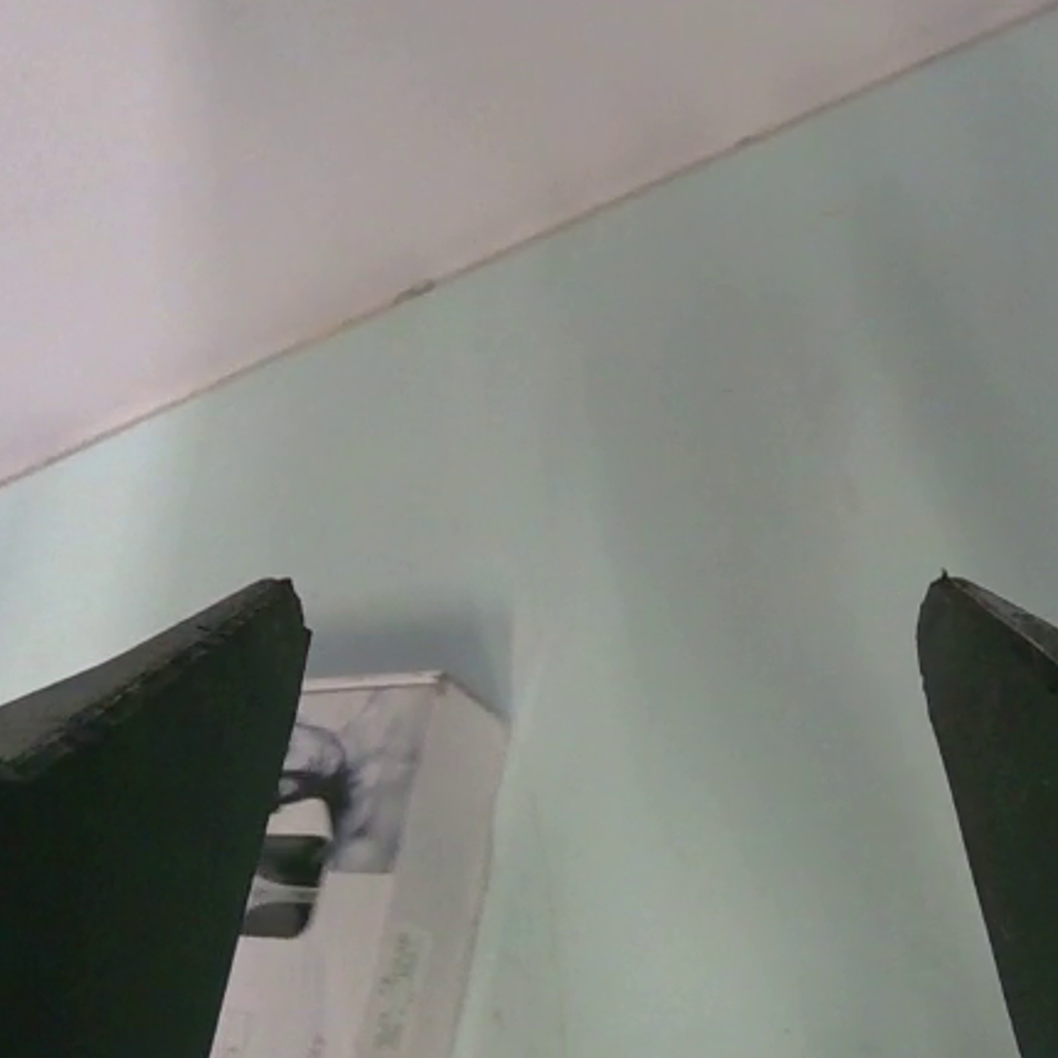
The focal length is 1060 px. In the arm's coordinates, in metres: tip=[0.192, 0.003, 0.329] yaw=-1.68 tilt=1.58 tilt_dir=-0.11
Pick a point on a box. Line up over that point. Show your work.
Box: at (346, 987)
Going straight down, the gripper lands at: (995, 1051)
Error right in the picture ~ -0.211 m
Error up in the picture ~ 0.021 m
Picture right, in the arm's axes = (cos(yaw), sin(yaw)) = (cos(-1.68), sin(-1.68)) = (-0.109, -0.994)
Picture up, in the arm's axes = (-sin(yaw), cos(yaw)) = (0.994, -0.109)
Move = error right * picture right + error up * picture up = -0.211 * (-0.109, -0.994) + 0.021 * (0.994, -0.109) = (0.044, 0.207) m
Goal = tip + move = (0.192, 0.003) + (0.044, 0.207) = (0.236, 0.210) m
Length of the move = sqrt(0.044**2 + 0.207**2) = 0.212 m
Already lined up (within 0.02 m)? 0.212 >= 0.02, so no
